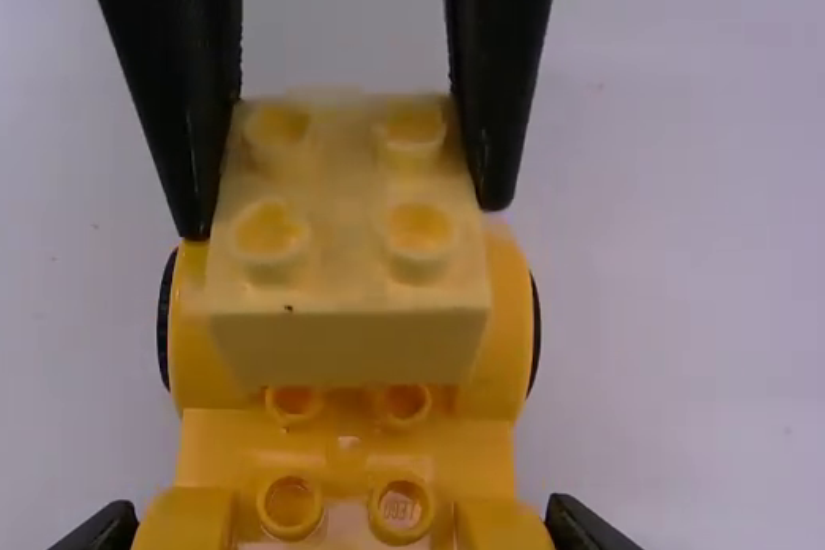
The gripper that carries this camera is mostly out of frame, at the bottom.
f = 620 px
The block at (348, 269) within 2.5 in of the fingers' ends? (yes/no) yes
